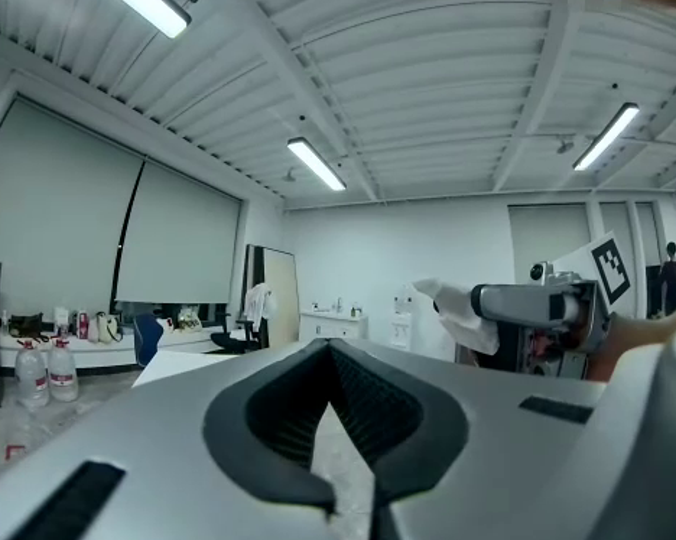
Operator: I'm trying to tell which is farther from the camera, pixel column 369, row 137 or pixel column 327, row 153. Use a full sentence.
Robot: As for pixel column 369, row 137 and pixel column 327, row 153, the farther away is pixel column 327, row 153.
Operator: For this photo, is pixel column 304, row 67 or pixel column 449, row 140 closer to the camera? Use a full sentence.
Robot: Of pixel column 304, row 67 and pixel column 449, row 140, the one in front from the camera's view is pixel column 304, row 67.
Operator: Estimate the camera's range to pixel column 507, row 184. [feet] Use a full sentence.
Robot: Pixel column 507, row 184 is at a depth of 9.4 feet.
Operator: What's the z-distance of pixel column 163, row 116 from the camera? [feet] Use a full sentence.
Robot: The z-distance from the camera to pixel column 163, row 116 is 5.6 feet.
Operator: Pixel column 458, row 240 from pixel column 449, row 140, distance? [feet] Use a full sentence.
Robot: In the real scene, pixel column 458, row 240 and pixel column 449, row 140 are separated by 5.5 feet, point to point.
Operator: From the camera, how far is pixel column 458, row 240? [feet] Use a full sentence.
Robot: The distance between the lens and pixel column 458, row 240 is 10.9 feet.
